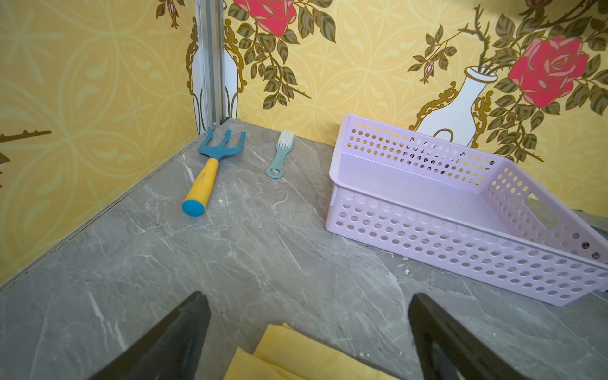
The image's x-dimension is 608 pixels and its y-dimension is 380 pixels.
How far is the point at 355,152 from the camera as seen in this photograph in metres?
0.471

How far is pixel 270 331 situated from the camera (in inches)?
7.08

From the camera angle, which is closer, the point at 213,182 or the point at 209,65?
the point at 213,182

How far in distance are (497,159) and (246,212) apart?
48.5cm

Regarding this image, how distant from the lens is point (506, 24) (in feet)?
1.240

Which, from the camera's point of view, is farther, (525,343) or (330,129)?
(330,129)

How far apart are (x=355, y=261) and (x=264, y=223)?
4.94 inches

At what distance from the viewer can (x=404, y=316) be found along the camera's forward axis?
8.75 inches

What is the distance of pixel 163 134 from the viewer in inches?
15.26

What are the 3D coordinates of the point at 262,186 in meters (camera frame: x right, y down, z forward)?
(-0.068, 0.004, 0.338)

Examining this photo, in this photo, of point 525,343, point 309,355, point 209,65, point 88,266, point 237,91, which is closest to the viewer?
point 309,355

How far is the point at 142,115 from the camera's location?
1.093 ft

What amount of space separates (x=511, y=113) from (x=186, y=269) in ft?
2.116

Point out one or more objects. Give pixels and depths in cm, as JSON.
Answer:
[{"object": "basket", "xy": [460, 249], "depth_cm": 25.4}, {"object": "rake", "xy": [205, 174], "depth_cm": 30.5}]

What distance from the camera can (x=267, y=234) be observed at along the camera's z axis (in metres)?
0.268

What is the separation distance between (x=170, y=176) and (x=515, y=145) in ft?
2.304

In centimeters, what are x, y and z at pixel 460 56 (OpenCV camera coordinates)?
(30.1, -23.2, 41.1)

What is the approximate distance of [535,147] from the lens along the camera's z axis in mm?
479
